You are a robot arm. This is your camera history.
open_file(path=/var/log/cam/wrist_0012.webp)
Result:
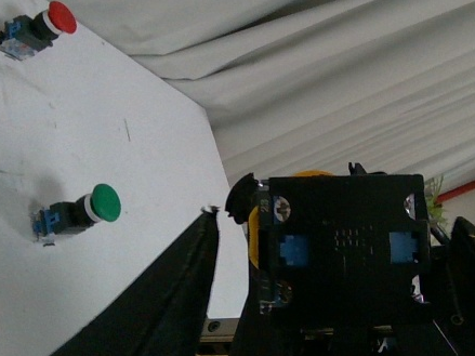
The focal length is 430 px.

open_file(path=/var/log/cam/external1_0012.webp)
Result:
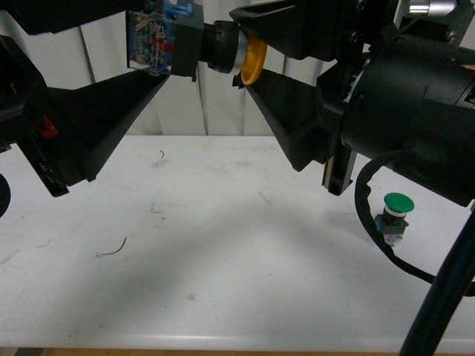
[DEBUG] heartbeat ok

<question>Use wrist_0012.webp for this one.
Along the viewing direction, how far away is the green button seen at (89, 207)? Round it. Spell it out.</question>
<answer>forty centimetres</answer>
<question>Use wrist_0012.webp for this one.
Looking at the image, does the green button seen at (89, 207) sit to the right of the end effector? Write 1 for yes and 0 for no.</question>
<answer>0</answer>
